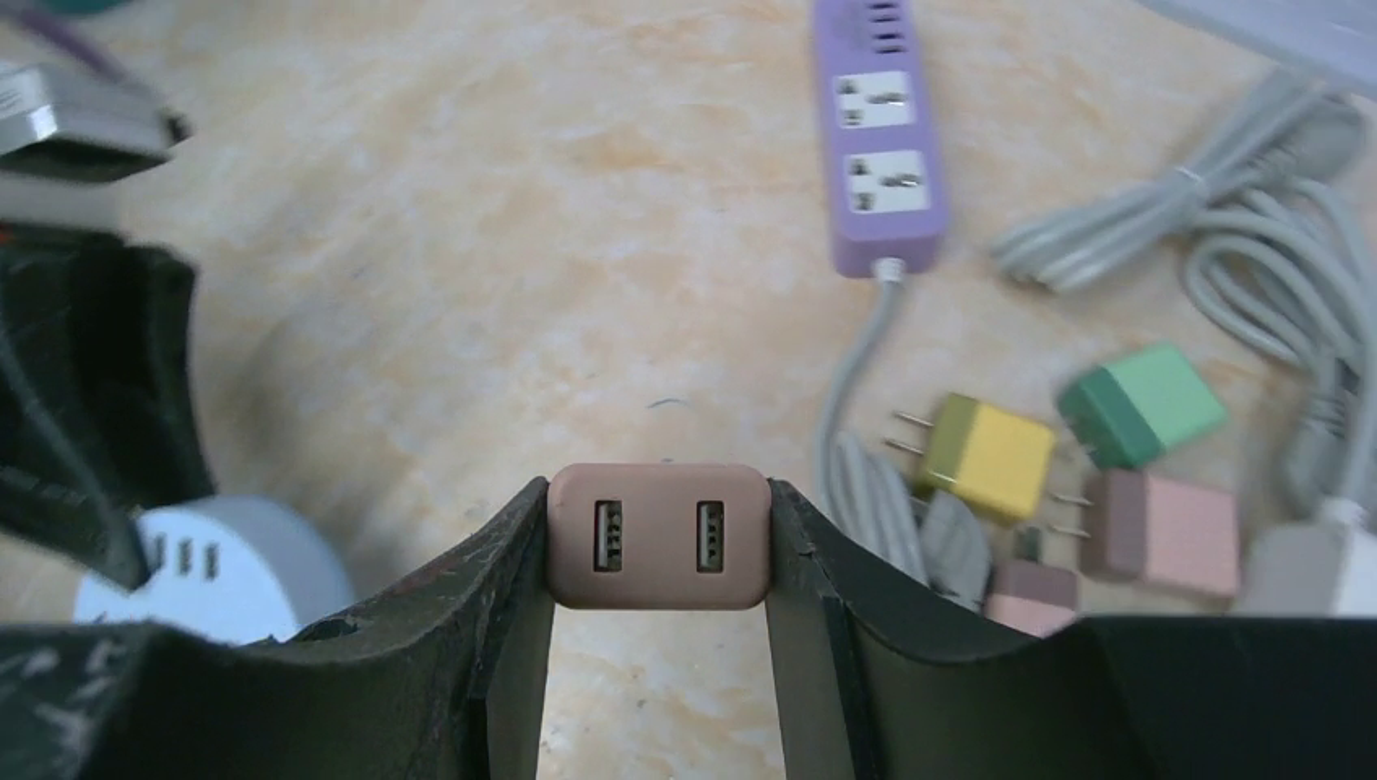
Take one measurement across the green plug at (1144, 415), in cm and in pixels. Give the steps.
Physical size ~ 3.9 cm
Edges: (1117, 362), (1164, 453)
Size in the image = sqrt((1164 - 1117)**2 + (453 - 362)**2) = 102 px
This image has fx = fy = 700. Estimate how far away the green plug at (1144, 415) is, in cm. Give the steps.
Distance = focal length * physical size / size in the image = 700 * 3.9 / 102 = 26.8 cm
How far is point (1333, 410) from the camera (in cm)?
25.8
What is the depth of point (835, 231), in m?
0.325
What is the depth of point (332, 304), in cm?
37.0
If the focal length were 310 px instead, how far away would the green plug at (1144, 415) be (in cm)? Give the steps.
Distance = focal length * physical size / size in the image = 310 * 3.9 / 102 = 11.9 cm
